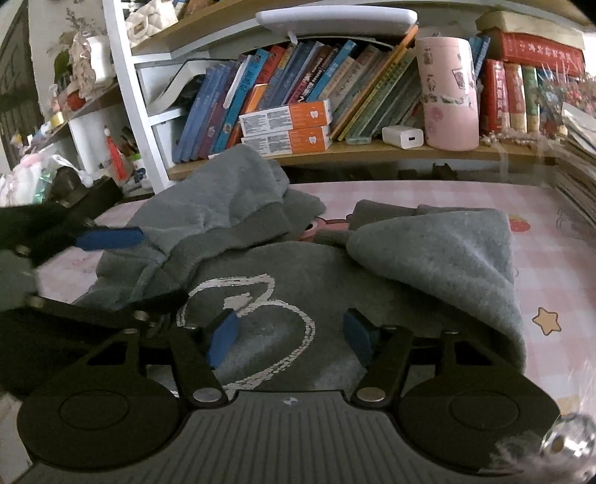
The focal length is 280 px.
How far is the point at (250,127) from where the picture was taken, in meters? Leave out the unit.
0.422
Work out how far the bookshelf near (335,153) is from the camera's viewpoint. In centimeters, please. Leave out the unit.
39.8
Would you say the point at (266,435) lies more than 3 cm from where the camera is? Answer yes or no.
yes
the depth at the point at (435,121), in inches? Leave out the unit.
12.3
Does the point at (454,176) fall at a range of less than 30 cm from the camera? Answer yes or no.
no
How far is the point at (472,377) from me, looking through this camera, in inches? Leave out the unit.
2.1
